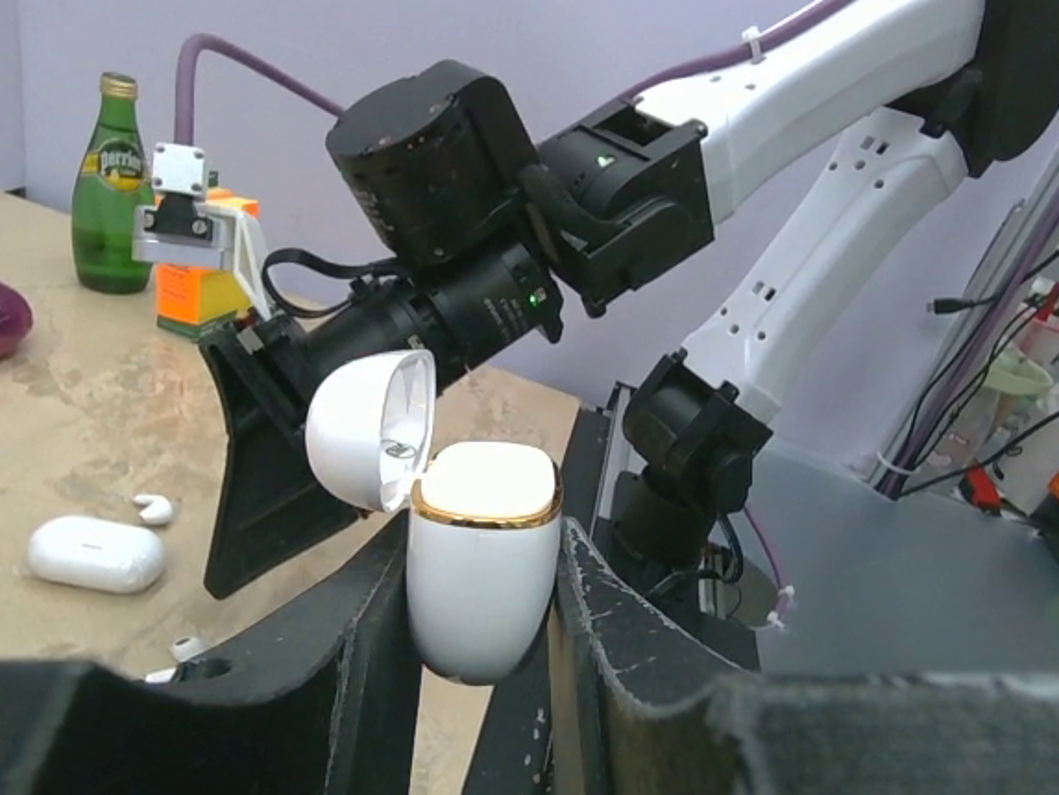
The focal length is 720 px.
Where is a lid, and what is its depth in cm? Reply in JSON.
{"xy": [370, 418], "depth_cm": 11.6}
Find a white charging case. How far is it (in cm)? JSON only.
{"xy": [481, 501], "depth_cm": 10.1}
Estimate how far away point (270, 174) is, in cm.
77.3
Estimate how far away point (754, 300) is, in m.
0.452
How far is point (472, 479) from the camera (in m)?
0.107
